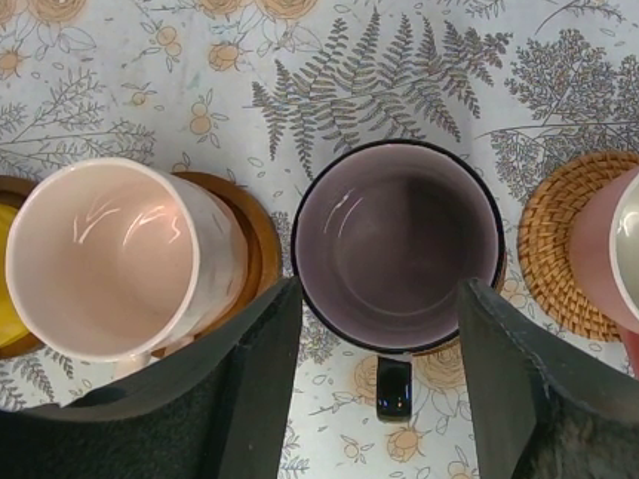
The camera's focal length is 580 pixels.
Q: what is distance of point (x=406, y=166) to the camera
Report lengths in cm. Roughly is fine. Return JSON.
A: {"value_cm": 27}
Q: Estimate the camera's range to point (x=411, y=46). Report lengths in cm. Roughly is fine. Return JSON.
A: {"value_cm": 34}
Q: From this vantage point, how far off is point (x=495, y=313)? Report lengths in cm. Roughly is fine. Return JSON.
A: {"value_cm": 11}
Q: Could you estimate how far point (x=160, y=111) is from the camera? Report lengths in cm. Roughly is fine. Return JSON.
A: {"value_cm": 36}
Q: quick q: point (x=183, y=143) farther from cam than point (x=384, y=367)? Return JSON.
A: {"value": true}
